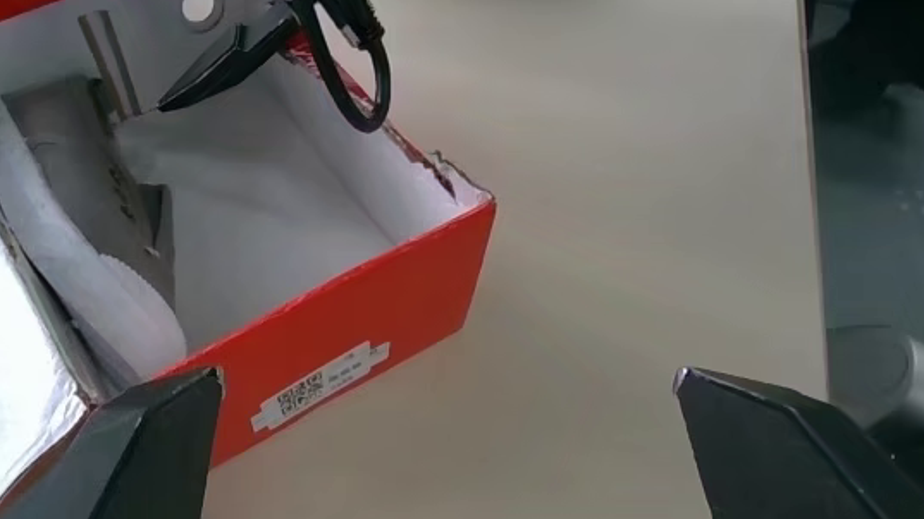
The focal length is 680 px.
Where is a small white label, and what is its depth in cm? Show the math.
Position in the image: (348, 368)
Endpoints: (251, 425), (388, 345)
Span in pixels = sqrt((388 - 251)^2 + (425 - 345)^2) = 159 px
Real span: about 6.0 cm
Distance from the camera = focal length * real span / span in pixels = 680 * 6.0 / 159 = 25.7 cm
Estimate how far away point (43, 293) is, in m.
0.21
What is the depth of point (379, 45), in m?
0.25
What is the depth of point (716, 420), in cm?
9.4
